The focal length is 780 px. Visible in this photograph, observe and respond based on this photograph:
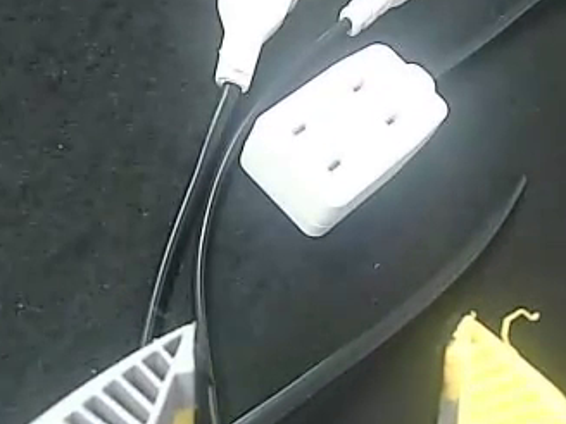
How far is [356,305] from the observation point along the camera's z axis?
7.50 inches

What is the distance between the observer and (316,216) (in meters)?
0.184

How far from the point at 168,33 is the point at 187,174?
4.3 cm

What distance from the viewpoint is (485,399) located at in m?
0.106

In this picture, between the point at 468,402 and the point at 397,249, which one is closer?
the point at 468,402

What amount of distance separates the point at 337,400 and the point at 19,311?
7.4 centimetres

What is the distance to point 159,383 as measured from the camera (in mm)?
109

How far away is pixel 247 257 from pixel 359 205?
3.4 cm

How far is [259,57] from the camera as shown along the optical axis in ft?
0.697

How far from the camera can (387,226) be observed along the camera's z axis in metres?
0.202

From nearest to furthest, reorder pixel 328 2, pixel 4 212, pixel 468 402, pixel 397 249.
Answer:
pixel 468 402, pixel 4 212, pixel 397 249, pixel 328 2

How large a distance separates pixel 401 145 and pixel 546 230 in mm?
52

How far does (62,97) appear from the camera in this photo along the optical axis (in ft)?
0.639

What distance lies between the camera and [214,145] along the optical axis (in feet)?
0.640

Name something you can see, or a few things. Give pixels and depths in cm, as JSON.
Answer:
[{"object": "white multi-socket outlet", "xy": [345, 133], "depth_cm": 18.7}]

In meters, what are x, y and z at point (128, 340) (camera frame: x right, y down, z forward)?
(-0.034, 0.028, 0.174)

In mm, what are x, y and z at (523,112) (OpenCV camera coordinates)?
(70, -29, 229)

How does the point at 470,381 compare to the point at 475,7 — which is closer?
the point at 470,381
